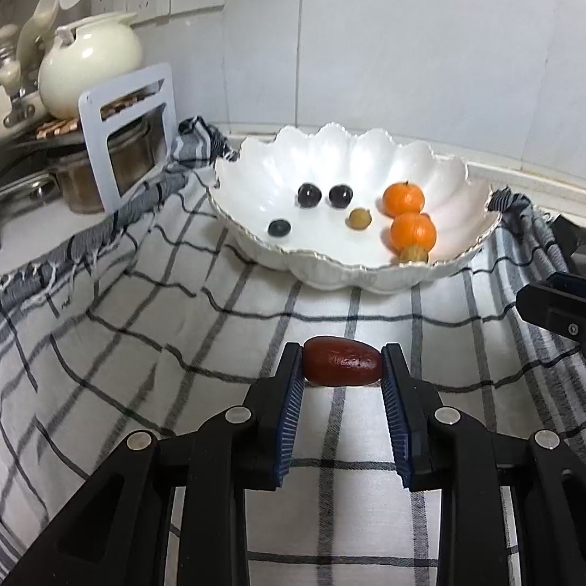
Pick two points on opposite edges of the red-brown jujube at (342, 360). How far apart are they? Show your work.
Real span ≈ 1.8 cm
Edge pixels: (342, 337), (342, 386)
Apparent span = 386 - 337 = 49 px
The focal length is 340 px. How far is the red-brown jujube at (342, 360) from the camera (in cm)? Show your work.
Depth = focal length * real span / apparent span = 340 * 1.8 / 49 = 12.5 cm
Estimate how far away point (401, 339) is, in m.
0.255
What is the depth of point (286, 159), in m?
0.391
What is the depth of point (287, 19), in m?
0.345
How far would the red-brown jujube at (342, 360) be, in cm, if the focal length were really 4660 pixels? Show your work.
Depth = focal length * real span / apparent span = 4660 * 1.8 / 49 = 171.2 cm
